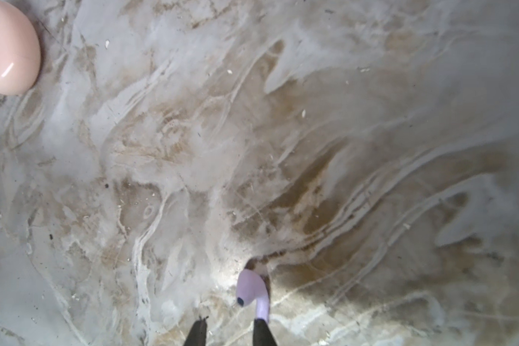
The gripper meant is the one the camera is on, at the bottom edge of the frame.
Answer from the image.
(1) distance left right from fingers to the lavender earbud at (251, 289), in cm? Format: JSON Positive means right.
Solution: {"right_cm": 1.2}
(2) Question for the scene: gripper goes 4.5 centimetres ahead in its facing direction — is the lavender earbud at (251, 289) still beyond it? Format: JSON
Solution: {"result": false}
